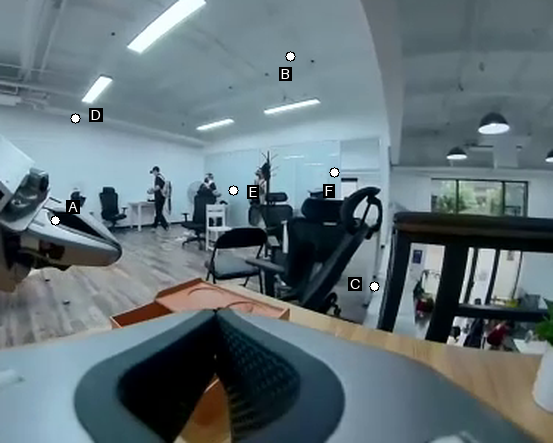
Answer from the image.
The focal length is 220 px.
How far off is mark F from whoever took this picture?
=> 5.21 m.
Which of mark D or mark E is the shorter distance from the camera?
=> Mark D.
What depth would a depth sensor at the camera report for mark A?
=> 0.16 m.
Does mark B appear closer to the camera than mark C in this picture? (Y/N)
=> N.
